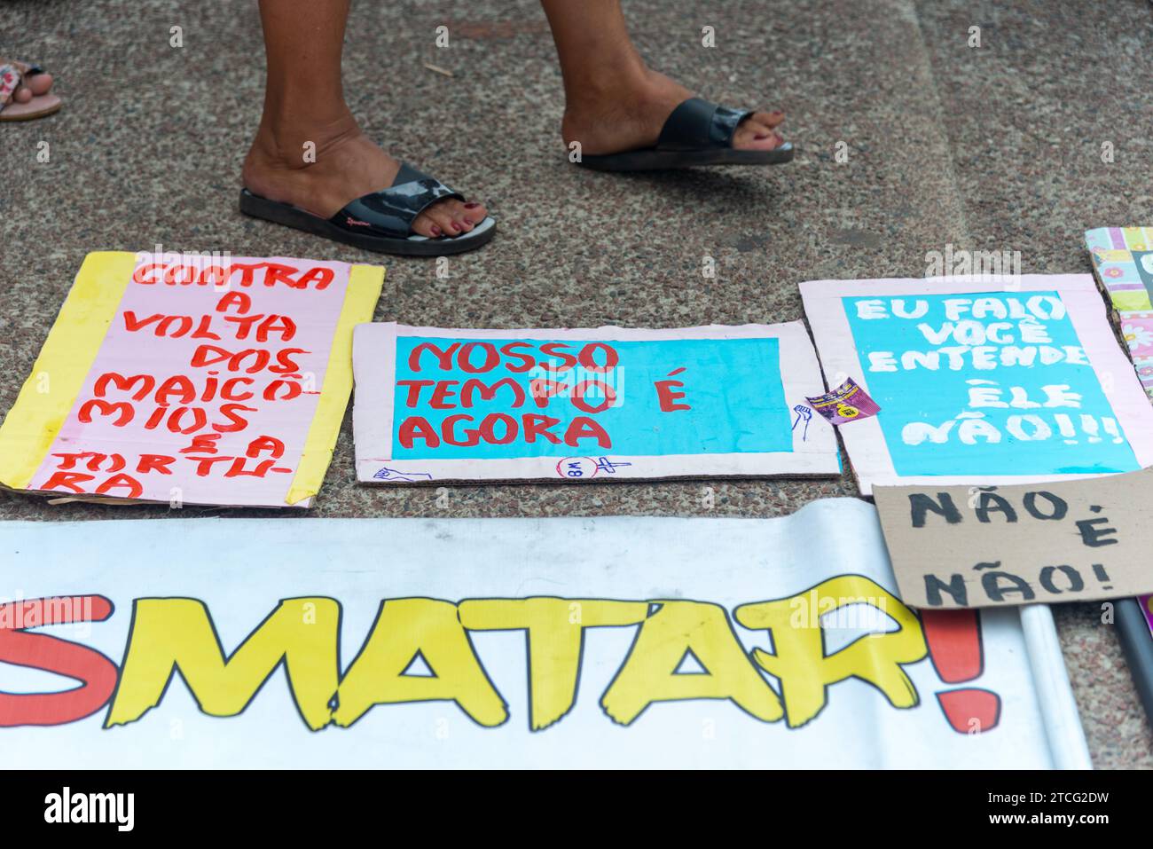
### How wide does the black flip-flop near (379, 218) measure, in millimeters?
90 mm

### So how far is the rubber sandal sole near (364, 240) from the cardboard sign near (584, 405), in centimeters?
32.9 cm

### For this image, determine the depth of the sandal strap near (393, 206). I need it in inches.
67.7 in

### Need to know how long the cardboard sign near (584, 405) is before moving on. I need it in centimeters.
40.9 cm

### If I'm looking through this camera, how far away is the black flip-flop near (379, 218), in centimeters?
172.2 cm

